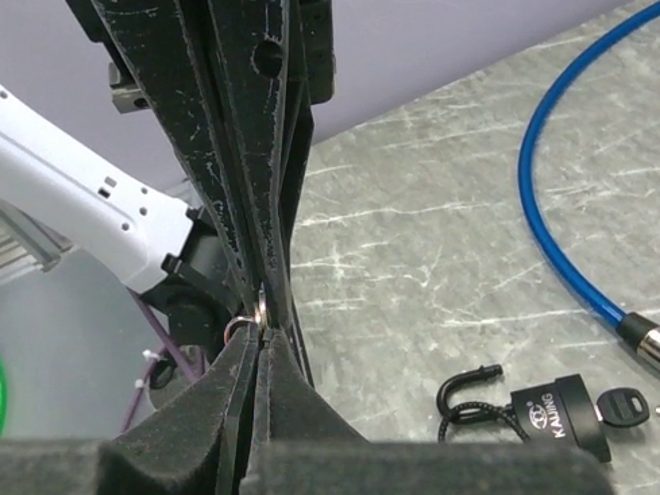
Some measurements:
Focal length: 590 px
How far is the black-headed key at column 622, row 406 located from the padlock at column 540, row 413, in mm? 50 millimetres
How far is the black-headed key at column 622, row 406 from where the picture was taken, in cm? 38.4 centimetres
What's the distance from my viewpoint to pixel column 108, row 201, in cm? 38.9 centimetres
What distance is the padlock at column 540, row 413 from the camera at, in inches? 15.4 inches
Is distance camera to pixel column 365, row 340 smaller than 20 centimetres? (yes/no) no
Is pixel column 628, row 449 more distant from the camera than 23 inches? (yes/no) no
